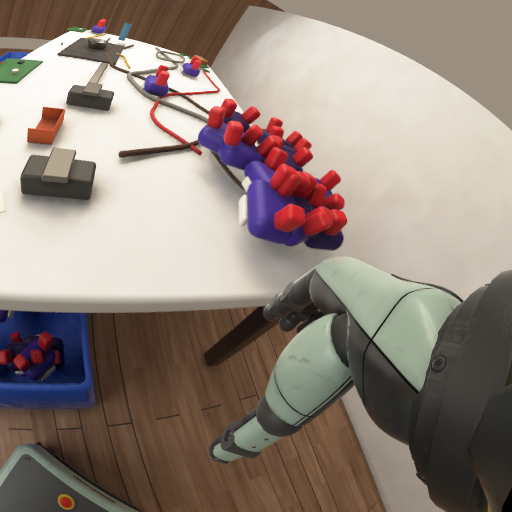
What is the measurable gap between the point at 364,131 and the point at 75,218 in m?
1.514

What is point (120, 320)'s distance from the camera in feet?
3.327

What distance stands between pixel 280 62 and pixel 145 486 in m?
3.030

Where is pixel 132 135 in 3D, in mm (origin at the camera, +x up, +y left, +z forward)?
(320, 328, 594)

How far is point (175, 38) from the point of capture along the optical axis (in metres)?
3.400

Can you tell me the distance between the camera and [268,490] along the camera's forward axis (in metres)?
0.830

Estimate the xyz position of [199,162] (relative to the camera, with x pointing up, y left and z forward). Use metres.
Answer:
(0.256, 0.154, 0.676)

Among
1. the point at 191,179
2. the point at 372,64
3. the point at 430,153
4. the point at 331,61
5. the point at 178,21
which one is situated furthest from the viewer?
the point at 178,21

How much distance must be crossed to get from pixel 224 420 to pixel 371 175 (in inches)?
56.51

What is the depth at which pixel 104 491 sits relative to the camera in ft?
1.599

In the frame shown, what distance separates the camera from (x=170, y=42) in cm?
343.3

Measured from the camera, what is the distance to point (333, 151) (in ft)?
5.019

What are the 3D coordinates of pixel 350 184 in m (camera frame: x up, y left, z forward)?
(0.418, -0.552, 1.429)

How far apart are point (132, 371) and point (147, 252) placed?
2.474 ft

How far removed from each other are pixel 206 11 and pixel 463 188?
4898mm

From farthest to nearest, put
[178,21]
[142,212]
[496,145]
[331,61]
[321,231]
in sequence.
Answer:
[178,21] → [331,61] → [496,145] → [321,231] → [142,212]

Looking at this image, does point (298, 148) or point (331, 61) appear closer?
point (298, 148)

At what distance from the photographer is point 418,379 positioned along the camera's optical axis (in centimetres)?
4.7

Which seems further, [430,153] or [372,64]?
[372,64]

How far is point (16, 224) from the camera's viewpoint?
29.3 cm

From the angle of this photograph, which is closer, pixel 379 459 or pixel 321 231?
pixel 321 231

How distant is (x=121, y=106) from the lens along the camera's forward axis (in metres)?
0.658

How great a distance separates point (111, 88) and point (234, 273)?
815mm
